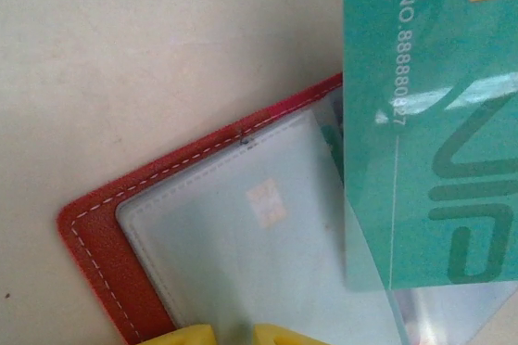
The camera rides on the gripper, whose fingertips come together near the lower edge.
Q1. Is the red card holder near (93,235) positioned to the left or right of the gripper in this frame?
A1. left

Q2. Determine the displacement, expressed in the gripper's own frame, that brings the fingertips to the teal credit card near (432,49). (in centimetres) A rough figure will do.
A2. 4 centimetres right, 7 centimetres up, 1 centimetre forward

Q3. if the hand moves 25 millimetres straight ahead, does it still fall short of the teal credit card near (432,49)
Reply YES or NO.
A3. NO

